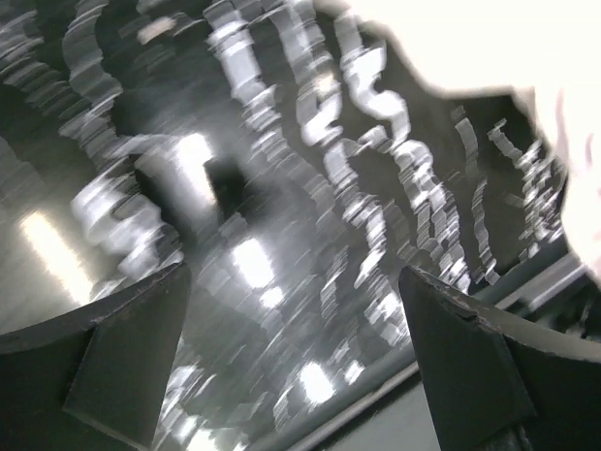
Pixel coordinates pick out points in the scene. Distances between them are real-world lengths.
Let me check the distance from point (529, 159) to point (492, 389). Use a full sentence. The straight-line distance between point (529, 159) and point (492, 389) is 27.5 centimeters.
Now find how far point (461, 375) is from point (277, 435). Use a full sentence. The estimated distance from point (461, 375) to point (277, 435) is 20.8 centimeters.
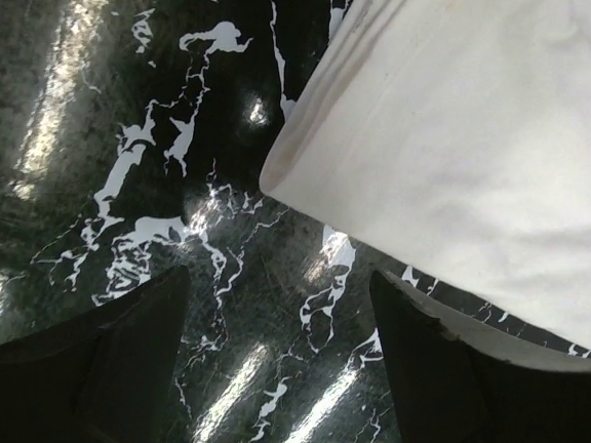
Let me check the distance from point (364, 42) to point (239, 212). Use a full sentence. The straight-line distance between point (364, 42) and point (239, 212) is 8.1 centimeters.
Now find how far point (380, 112) is from point (3, 207). Use a full sentence. The estimated distance from point (380, 112) to point (3, 207) is 14.8 centimeters.
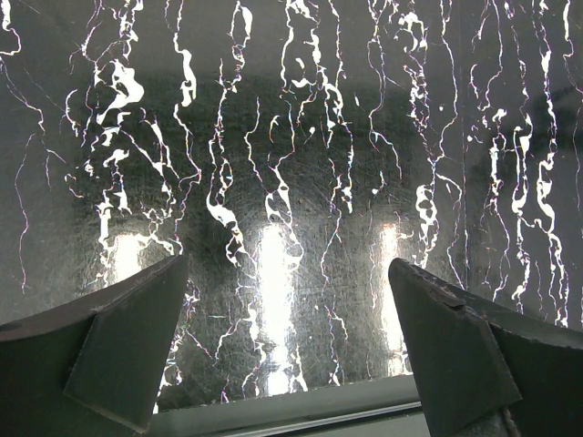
Let me check the distance from point (381, 350) to point (151, 201). Use a full sentence. The straight-line distance between point (381, 350) and point (151, 201) is 27.0 centimeters.
Now find how far point (334, 149) is from point (327, 109). Use a full sentence. The estimated distance from point (334, 149) to point (327, 109) is 4.1 centimeters.
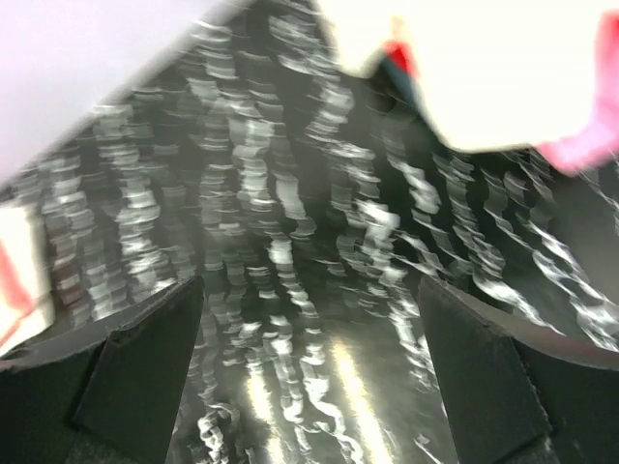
Let me check the distance from point (79, 142) to point (558, 397). Use a full sentence. The straight-line distance between point (79, 142) and point (558, 397) is 72.0 centimeters.
Now find how far point (314, 28) is from point (34, 129). Use a full sentence. The estimated distance from point (314, 28) to point (34, 129) is 47.6 centimeters.
